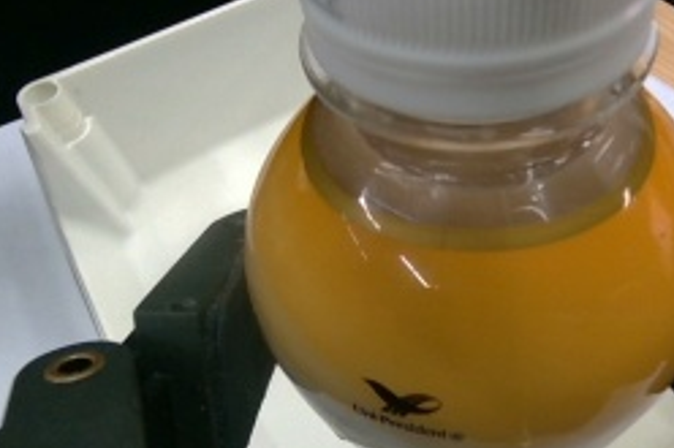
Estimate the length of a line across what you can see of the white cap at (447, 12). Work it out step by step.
Physical size ≈ 3.1 cm
Opposite edges: (305, 12), (650, 12)
Size in pixels = 650 - 305 = 345 px
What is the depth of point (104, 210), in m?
0.305
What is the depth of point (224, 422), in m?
0.075
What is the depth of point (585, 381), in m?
0.065
